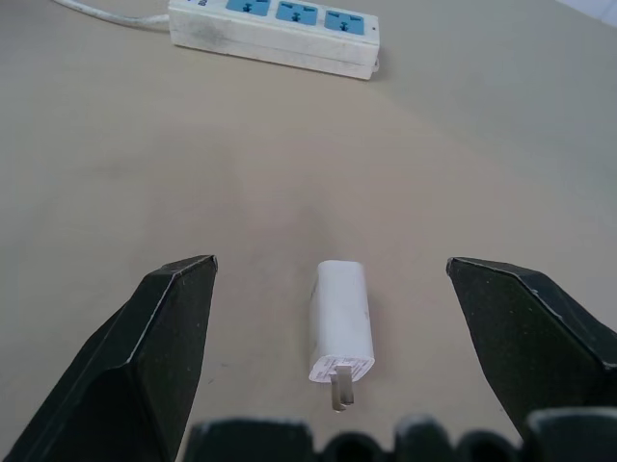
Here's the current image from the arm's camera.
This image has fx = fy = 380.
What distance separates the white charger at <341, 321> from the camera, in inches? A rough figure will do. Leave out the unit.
7
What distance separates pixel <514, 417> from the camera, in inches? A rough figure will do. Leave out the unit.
3
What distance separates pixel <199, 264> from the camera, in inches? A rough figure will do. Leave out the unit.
4
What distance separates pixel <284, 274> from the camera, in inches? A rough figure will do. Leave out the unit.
8
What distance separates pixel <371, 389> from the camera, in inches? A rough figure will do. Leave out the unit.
7
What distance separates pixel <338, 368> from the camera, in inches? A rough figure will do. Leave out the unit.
6
